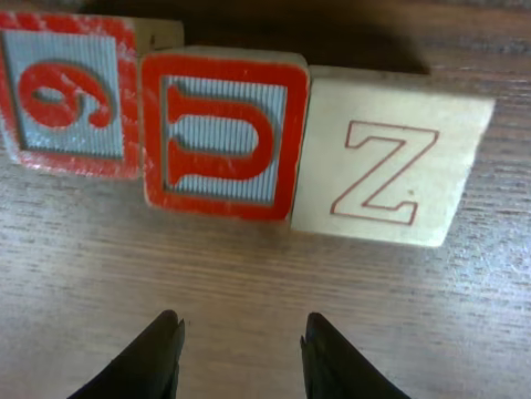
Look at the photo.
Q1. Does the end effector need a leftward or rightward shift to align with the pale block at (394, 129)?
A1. Right

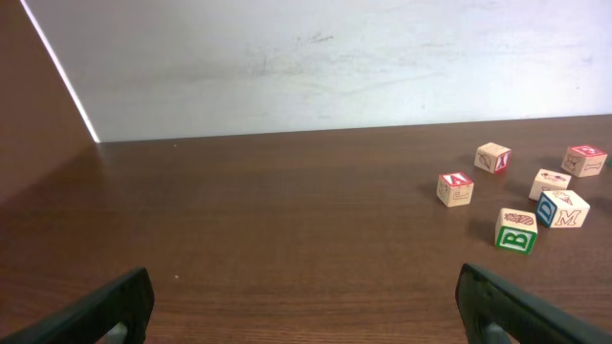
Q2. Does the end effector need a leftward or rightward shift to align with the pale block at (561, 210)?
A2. Right

